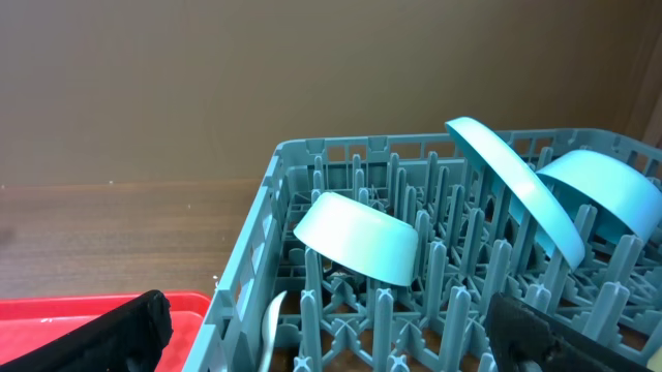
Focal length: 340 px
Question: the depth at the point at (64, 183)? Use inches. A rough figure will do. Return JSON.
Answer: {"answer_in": 25}

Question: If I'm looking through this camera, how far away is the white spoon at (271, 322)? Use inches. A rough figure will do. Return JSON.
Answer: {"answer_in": 11}

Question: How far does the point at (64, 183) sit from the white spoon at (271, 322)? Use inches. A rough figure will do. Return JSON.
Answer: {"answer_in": 24}

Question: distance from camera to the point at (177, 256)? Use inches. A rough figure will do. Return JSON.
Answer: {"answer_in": 17}

